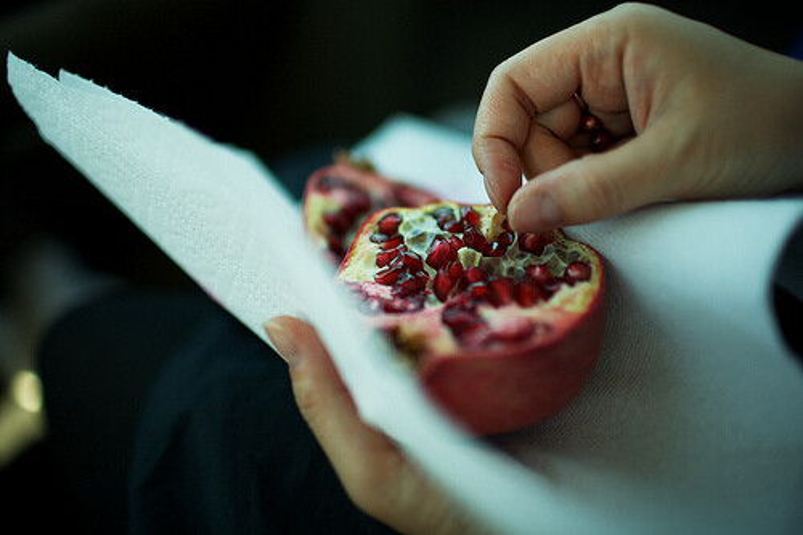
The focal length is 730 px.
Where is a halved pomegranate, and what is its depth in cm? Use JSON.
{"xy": [482, 309], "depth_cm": 22.2}
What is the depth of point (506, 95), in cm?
25.5
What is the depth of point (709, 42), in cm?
22.5
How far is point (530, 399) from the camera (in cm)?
22.1
